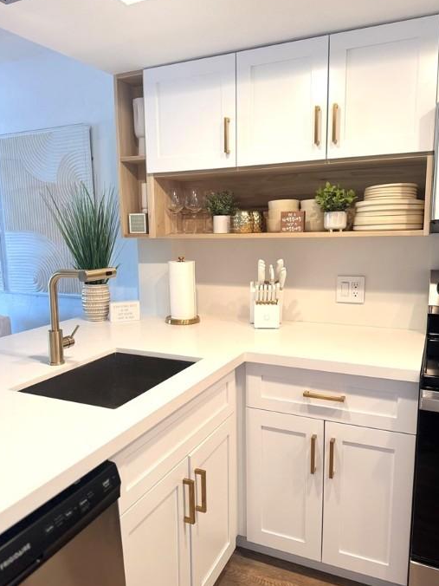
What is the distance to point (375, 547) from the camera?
1626 mm

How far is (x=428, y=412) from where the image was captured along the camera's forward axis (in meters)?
1.39

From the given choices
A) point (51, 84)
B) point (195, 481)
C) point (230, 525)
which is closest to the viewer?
point (195, 481)

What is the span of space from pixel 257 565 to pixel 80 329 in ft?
4.11

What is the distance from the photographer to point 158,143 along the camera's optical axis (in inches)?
81.1

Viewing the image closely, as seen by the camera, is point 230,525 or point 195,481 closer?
point 195,481

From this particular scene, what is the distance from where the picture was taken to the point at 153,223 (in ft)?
6.96

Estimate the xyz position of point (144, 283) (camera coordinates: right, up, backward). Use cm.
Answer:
(-40, 5, -242)

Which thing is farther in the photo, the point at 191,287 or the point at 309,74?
the point at 191,287

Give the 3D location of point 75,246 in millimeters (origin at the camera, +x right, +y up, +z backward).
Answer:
(-700, 225, -2236)

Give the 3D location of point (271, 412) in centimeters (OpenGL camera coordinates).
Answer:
(19, -45, -172)

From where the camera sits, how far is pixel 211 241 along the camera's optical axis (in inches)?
92.1

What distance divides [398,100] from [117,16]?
1.01 m

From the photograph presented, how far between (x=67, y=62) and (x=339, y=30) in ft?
6.69

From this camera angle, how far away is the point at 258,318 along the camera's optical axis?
6.58 feet

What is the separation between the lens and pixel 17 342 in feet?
6.02

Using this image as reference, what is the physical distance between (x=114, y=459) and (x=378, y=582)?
1253 millimetres

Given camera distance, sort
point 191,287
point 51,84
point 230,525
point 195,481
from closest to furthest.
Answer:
point 195,481
point 230,525
point 191,287
point 51,84

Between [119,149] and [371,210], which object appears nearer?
[371,210]

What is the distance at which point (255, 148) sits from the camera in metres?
1.87

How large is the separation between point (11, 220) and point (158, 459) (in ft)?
9.22

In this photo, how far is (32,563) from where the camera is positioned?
0.81 m

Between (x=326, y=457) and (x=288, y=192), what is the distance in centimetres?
116
